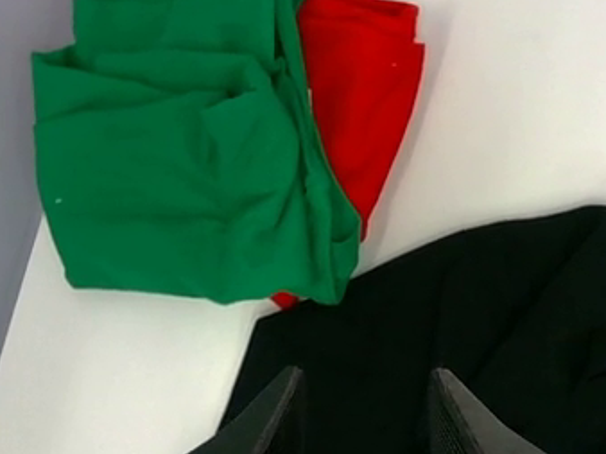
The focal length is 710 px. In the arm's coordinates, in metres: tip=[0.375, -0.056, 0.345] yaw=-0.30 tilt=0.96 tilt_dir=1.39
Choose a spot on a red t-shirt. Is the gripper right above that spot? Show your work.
Red t-shirt: pixel (364, 56)
Spot straight below the gripper: (455, 367)
Error right in the image ~ -0.050 m
Error up in the image ~ 0.193 m
Image right, in the arm's axes = (cos(yaw), sin(yaw)) = (cos(-0.30), sin(-0.30)) = (0.955, -0.296)
Image up, in the arm's axes = (-sin(yaw), cos(yaw)) = (0.296, 0.955)
Move = error right * image right + error up * image up = -0.050 * (0.955, -0.296) + 0.193 * (0.296, 0.955) = (0.009, 0.199) m
New position = tip + move = (0.375, -0.056) + (0.009, 0.199) = (0.384, 0.143) m
Distance to move = sqrt(0.009**2 + 0.199**2) = 0.199 m
Lined up (within 0.02 m)? 0.199 >= 0.02, so no
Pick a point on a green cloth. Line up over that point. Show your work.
Green cloth: pixel (189, 183)
Spot straight below the gripper: (455, 367)
Error right in the image ~ -0.171 m
Error up in the image ~ 0.121 m
Image right, in the arm's axes = (cos(yaw), sin(yaw)) = (cos(-0.30), sin(-0.30)) = (0.955, -0.296)
Image up, in the arm's axes = (-sin(yaw), cos(yaw)) = (0.296, 0.955)
Move = error right * image right + error up * image up = -0.171 * (0.955, -0.296) + 0.121 * (0.296, 0.955) = (-0.127, 0.166) m
New position = tip + move = (0.375, -0.056) + (-0.127, 0.166) = (0.248, 0.110) m
Distance to move = sqrt((-0.127)**2 + 0.166**2) = 0.209 m
Lined up before the move (within 0.02 m)? 0.209 >= 0.02, so no
